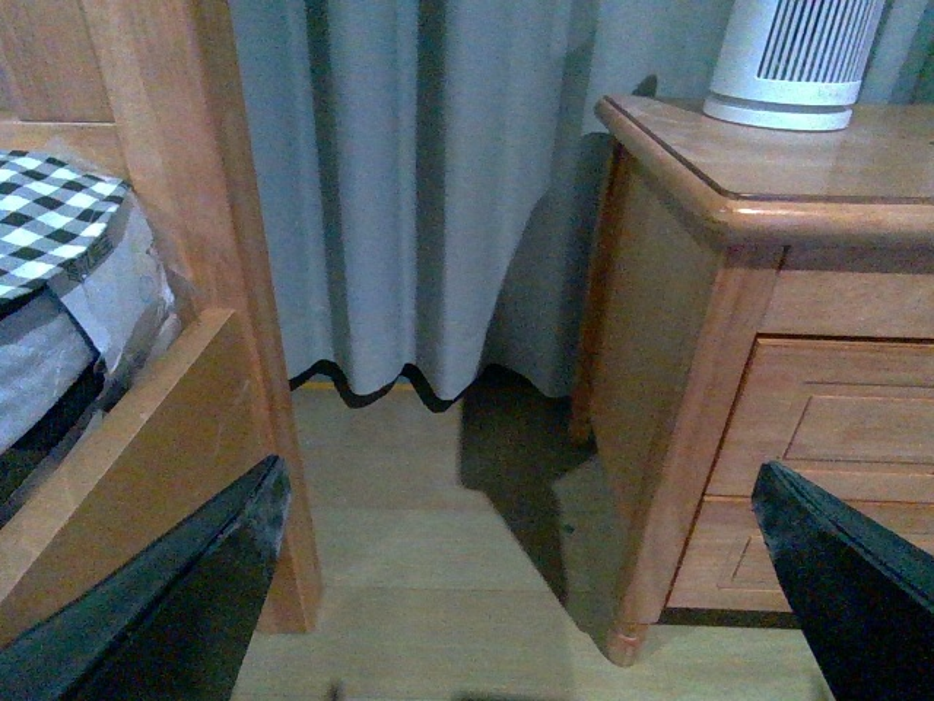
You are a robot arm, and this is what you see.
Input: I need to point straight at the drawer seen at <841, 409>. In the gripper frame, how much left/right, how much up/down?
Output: 26.2 centimeters to the right, then 17.0 centimeters down.
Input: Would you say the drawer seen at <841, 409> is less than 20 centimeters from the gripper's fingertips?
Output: No.
